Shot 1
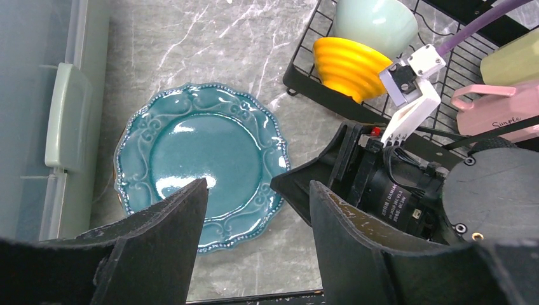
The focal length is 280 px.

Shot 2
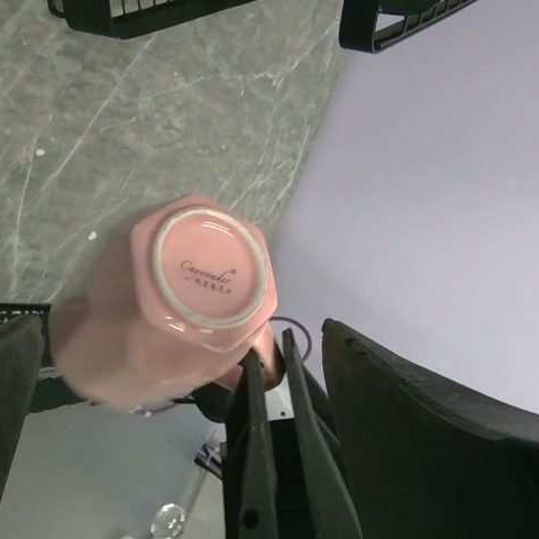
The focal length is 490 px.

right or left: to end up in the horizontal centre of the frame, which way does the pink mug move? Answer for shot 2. right
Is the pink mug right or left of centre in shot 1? right
